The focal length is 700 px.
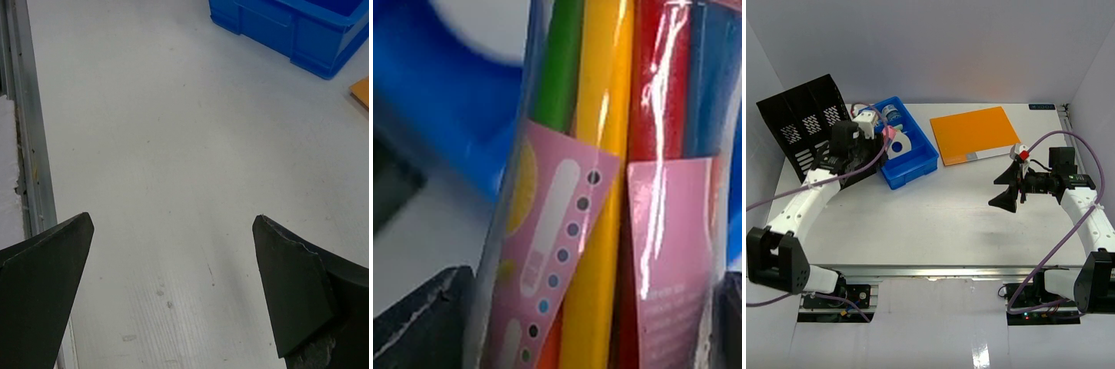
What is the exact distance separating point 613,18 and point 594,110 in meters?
0.015

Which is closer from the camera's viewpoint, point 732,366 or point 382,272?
point 732,366

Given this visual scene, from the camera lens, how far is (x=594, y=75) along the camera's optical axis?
116 mm

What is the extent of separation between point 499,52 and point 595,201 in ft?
0.629

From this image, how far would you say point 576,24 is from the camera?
0.118 m

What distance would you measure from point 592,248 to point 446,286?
33 millimetres

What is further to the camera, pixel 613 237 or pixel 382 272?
pixel 382 272

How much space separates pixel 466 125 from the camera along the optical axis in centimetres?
32.1

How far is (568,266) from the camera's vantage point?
4.61 inches

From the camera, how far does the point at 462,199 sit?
32.5 centimetres

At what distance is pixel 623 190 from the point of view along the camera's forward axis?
11.7 centimetres

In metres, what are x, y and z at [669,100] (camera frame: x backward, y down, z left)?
(-0.117, -0.014, -0.019)

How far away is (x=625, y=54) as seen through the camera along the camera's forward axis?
4.54 inches

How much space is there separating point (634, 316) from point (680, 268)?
12 millimetres

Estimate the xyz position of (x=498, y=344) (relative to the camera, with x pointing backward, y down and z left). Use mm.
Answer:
(-123, 28, 10)

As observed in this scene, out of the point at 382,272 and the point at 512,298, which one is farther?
the point at 382,272

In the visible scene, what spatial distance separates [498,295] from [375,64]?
14.1cm

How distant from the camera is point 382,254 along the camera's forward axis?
320mm

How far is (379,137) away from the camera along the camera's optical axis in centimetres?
31.5

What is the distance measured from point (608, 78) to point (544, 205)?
2.4 cm

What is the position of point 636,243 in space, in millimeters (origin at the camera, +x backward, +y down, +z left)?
(-117, 10, -14)
